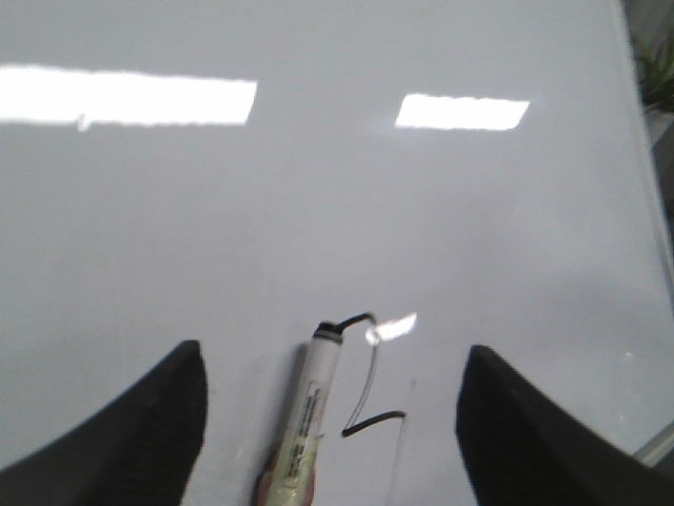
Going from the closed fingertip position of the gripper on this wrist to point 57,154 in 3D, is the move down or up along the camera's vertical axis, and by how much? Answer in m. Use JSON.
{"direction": "up", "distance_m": 0.062}

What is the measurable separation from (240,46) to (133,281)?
0.122 meters

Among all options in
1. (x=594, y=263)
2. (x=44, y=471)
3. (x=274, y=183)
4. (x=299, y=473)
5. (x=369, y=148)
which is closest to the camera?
(x=44, y=471)

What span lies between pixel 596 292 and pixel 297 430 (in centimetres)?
31.8

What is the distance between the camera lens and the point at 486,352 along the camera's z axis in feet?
0.358

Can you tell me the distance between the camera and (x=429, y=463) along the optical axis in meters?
0.298

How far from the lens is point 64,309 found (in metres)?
0.196

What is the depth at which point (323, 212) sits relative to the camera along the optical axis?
274 millimetres

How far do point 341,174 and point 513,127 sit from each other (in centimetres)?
17.5

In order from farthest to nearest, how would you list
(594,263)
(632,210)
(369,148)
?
1. (632,210)
2. (594,263)
3. (369,148)

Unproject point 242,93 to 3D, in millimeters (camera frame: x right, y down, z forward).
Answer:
(-46, -67, 251)

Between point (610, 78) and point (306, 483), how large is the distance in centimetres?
47.1

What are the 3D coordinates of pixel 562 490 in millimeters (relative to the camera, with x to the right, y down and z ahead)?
(30, 34, 69)

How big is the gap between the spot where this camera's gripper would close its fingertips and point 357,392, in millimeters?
166

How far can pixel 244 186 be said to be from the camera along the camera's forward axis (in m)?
0.247

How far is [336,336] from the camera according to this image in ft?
0.827

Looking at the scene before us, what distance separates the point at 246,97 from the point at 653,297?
45.3 centimetres

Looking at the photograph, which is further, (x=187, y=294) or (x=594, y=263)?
(x=594, y=263)

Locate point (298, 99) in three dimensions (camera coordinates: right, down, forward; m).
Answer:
(-0.020, -0.069, 0.271)

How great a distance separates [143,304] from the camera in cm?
21.3

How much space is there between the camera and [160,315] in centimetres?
21.7

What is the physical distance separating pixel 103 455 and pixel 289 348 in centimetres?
18.5

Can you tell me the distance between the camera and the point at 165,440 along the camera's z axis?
0.085 metres

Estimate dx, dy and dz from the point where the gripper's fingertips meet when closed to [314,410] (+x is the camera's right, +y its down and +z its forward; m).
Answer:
(-0.010, 0.047, 0.118)

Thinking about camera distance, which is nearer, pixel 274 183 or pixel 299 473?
pixel 299 473

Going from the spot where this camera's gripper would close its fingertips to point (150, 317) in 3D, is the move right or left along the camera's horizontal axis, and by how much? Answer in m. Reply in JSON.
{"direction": "left", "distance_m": 0.077}

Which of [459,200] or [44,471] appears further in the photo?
[459,200]
